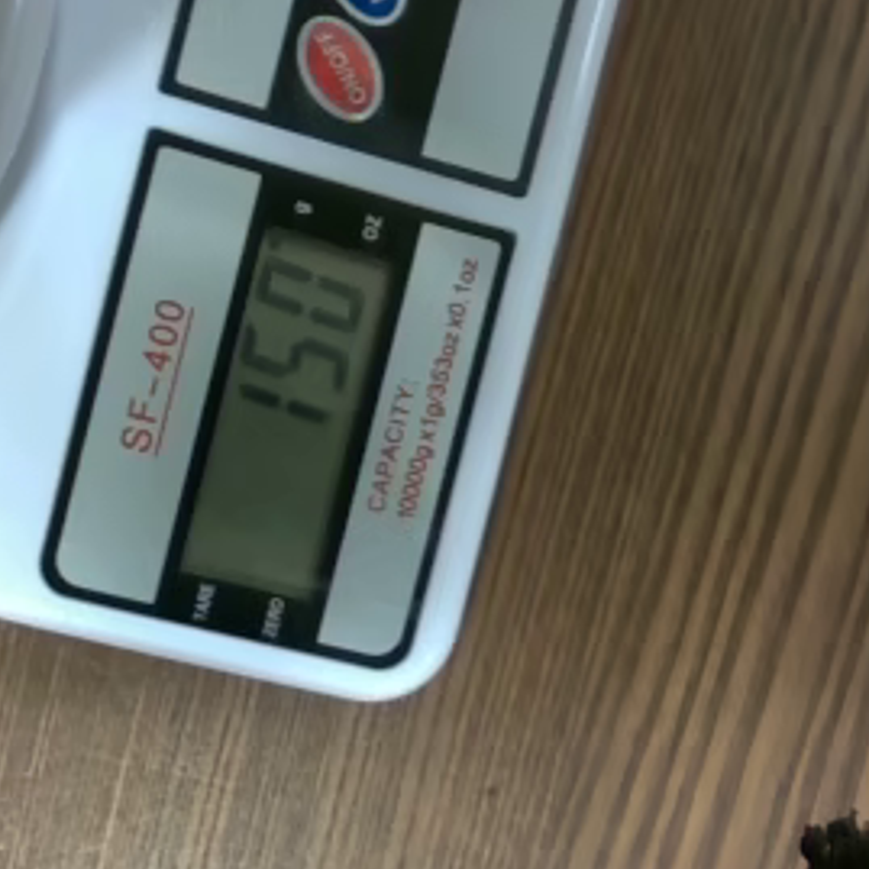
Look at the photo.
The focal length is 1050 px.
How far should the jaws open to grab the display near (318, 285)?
2.0 centimetres
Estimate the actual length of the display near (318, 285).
5.1 centimetres
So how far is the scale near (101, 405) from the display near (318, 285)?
3.6 centimetres
